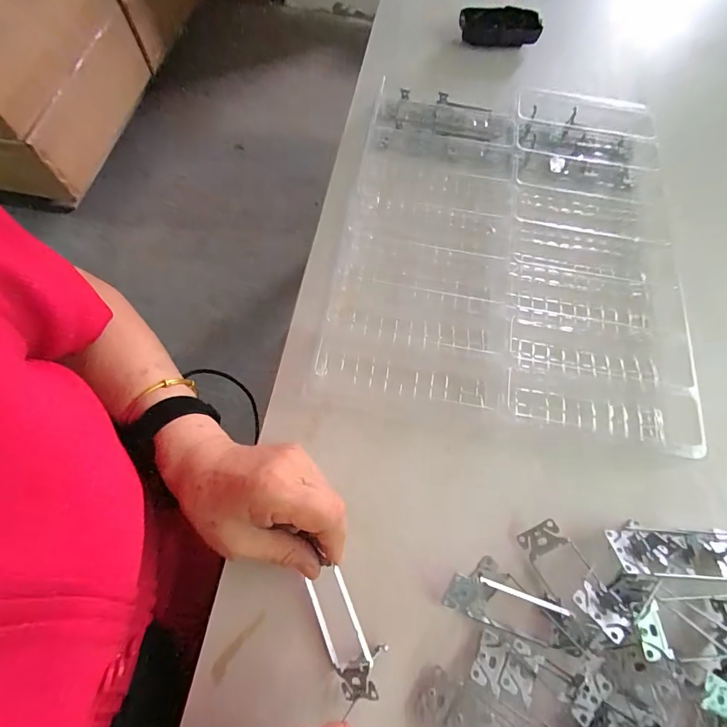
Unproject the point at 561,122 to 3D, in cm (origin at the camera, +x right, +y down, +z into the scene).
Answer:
(23.5, -28.5, 45.2)

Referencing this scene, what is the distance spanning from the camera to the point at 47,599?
0.169m

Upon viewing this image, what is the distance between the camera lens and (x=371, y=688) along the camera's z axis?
25.3cm

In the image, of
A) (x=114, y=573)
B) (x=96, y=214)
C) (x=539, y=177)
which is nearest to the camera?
(x=114, y=573)

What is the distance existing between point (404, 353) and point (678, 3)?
104.0cm

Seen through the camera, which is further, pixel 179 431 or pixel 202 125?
pixel 202 125

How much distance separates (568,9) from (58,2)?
53.91 inches

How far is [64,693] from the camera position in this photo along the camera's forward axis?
0.567 ft

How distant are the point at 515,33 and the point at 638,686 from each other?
702 millimetres

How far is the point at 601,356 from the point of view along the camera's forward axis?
14.49 inches

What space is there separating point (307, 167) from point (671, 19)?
40.14 inches

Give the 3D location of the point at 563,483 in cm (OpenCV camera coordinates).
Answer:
(17.0, 10.2, 32.5)

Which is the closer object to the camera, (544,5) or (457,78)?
(457,78)

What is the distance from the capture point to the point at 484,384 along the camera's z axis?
35.4 cm

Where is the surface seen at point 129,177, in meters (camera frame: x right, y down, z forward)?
(-0.770, -0.612, 1.258)

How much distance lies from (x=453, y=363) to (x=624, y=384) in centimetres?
15.9

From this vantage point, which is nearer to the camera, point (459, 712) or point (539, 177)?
point (459, 712)

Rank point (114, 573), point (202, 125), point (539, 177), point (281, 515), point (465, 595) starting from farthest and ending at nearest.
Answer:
point (202, 125)
point (539, 177)
point (465, 595)
point (281, 515)
point (114, 573)

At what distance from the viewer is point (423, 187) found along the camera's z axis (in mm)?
446

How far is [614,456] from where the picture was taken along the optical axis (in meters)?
0.329

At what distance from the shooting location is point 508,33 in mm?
509

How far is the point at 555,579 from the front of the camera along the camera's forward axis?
0.293 metres

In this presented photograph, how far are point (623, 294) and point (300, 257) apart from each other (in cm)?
106.3
